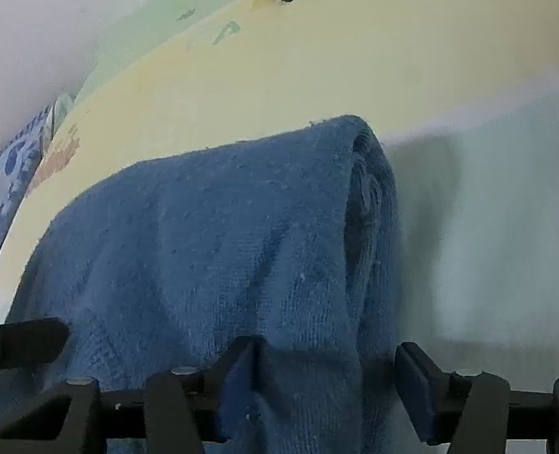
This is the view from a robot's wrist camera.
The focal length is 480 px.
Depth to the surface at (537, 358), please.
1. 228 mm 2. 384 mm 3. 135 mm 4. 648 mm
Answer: 3. 135 mm
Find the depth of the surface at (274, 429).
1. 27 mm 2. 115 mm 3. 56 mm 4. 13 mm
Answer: 2. 115 mm
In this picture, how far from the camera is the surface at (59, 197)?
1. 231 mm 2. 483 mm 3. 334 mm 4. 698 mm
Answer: 2. 483 mm
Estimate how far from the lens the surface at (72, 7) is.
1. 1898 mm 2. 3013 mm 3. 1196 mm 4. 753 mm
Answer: 4. 753 mm
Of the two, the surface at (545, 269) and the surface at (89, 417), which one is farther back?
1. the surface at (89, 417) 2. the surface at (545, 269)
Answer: 2. the surface at (545, 269)
